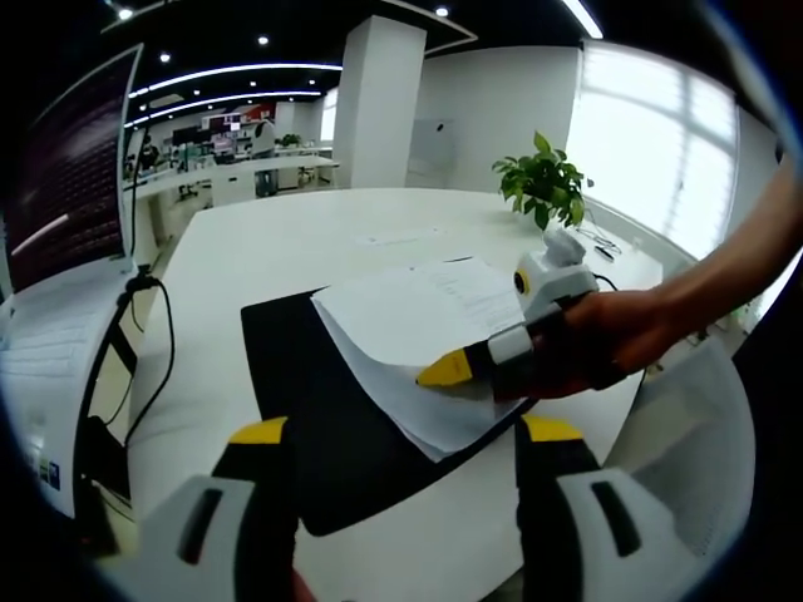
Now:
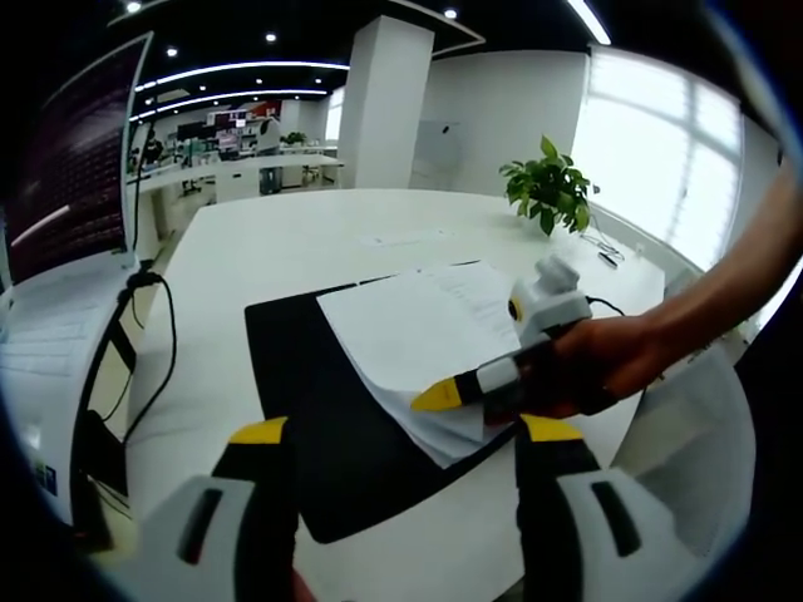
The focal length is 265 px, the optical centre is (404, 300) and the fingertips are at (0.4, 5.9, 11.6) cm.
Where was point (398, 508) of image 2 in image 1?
[392, 501]
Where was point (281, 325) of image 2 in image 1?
[277, 325]
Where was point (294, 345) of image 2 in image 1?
[289, 344]
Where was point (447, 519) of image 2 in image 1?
[441, 512]
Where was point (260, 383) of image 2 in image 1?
[256, 382]
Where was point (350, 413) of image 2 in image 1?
[345, 410]
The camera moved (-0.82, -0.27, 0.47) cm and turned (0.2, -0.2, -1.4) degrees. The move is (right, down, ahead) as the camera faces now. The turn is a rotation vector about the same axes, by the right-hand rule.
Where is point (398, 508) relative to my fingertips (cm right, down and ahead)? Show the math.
Match in image 1: (392, 501)
Lens distortion: too large to triangulate
Depth by eye ≈ 16.5 cm
Right of the camera ≈ -0.5 cm
Down from the camera ≈ 16.7 cm
From the fingertips = (right, down, depth) − fingertips = (-0.5, 16.7, 16.5) − (0.4, 5.9, 11.6) = (-0.9, 10.8, 4.9) cm
Between the fingers? no
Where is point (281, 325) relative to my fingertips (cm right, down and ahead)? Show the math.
Match in image 1: (277, 325)
Lens distortion: small
With the camera's turn undone = (277, 325) rotated by (-0.2, 0.2, 1.4) degrees = (278, 323)
Parallax in x = 278 − 281 = -3 px, too small to triangulate
Depth by eye ≈ 32.3 cm
Right of the camera ≈ -16.2 cm
Down from the camera ≈ 3.2 cm
From the fingertips = (right, down, depth) − fingertips = (-16.2, 3.2, 32.3) − (0.4, 5.9, 11.6) = (-16.6, -2.7, 20.7) cm
Between the fingers? no
